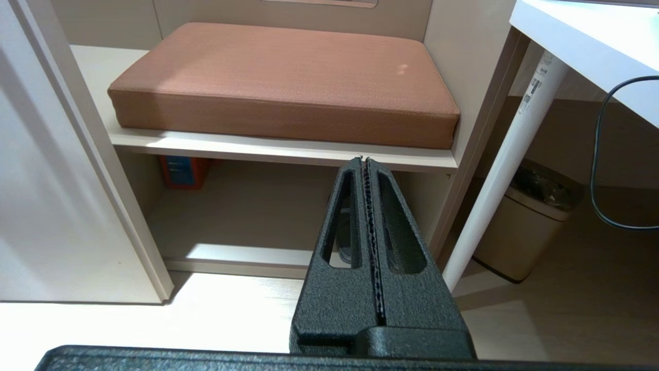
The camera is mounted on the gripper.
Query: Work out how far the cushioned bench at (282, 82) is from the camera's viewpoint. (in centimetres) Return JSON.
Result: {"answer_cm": 67.0}
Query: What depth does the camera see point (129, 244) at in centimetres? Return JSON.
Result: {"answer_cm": 68.4}
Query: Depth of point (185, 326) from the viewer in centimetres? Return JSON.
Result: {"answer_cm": 79.9}
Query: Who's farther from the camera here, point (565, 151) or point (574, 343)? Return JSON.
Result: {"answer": "point (565, 151)"}
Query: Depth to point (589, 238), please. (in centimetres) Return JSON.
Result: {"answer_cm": 108.4}
